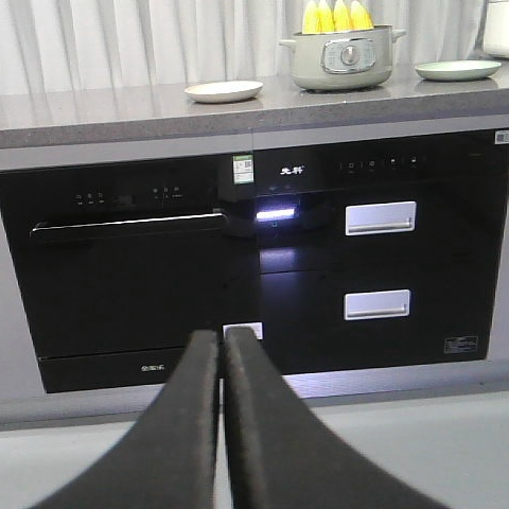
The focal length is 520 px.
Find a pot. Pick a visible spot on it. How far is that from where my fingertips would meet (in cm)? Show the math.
Where the fingertips would meet: pixel (218, 364), depth: about 12.0 cm
Pot: pixel (352, 58), depth: about 117.3 cm
Ahead = object depth - fingertip depth = 117.3 - 12.0 = 105.3 cm
Right of the fingertips: about 30.2 cm
Down from the fingertips: about -42.2 cm
Total distance = sqrt(ahead^2 + right^2 + down^2) = sqrt(105.3^2 + 30.2^2 + (-42.2)^2) = 117.4 cm
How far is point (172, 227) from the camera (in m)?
1.209
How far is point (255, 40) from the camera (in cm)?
167.4
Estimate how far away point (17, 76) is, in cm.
170.5
